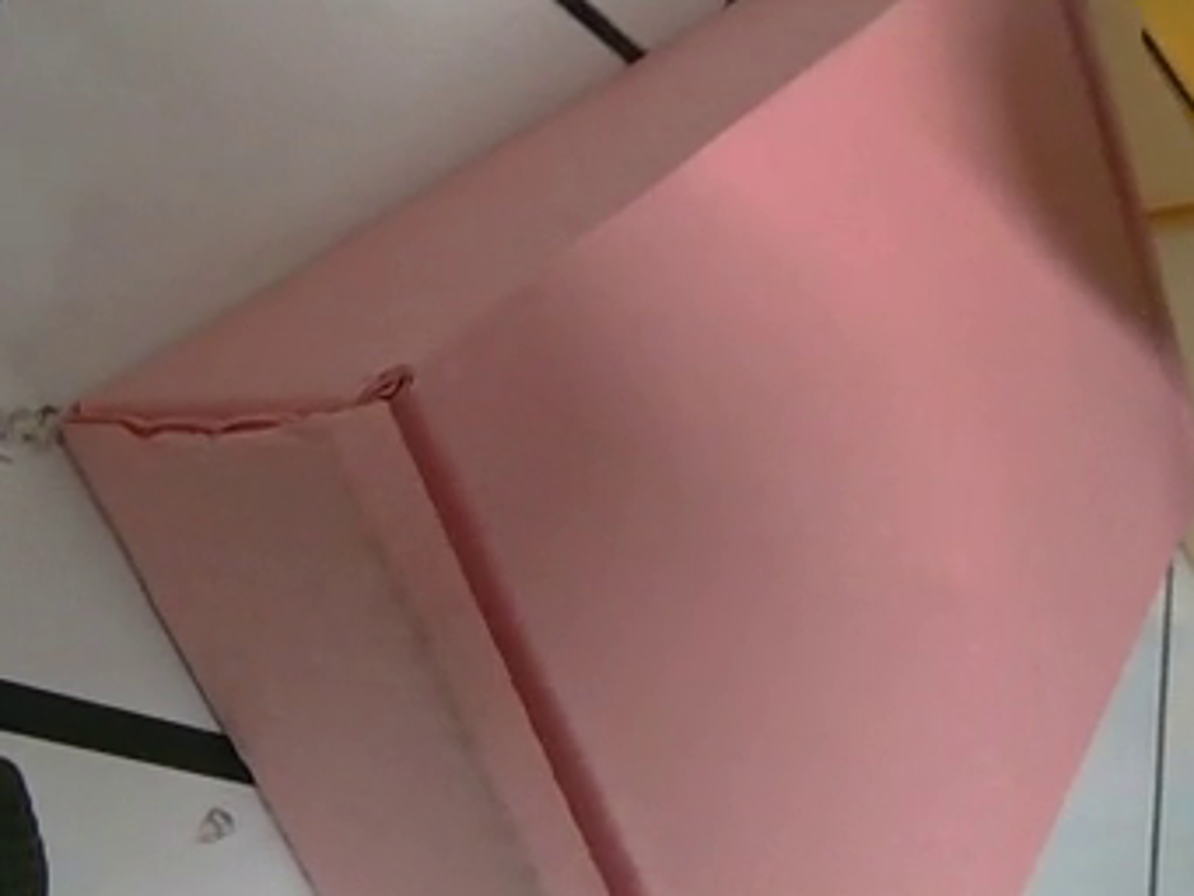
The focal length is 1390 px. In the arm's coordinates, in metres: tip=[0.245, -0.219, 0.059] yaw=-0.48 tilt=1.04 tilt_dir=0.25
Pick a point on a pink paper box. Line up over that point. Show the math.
Pink paper box: pixel (653, 551)
Where the gripper would land: (404, 790)
Error right in the image ≈ 0.020 m
Error up in the image ≈ 0.018 m
Image right, in the arm's axes = (cos(yaw), sin(yaw)) = (cos(-0.48), sin(-0.48)) = (0.887, -0.462)
Image up, in the arm's axes = (-sin(yaw), cos(yaw)) = (0.462, 0.887)
Move = error right · image right + error up · image up = 0.020 · (0.887, -0.462) + 0.018 · (0.462, 0.887) = (0.026, 0.007) m
Goal = tip + move = (0.245, -0.219) + (0.026, 0.007) = (0.271, -0.212) m
Distance to move = √(0.026² + 0.007²) = 0.027 m
Already lined up (within 0.02 m)? 0.027 ≥ 0.02, so no
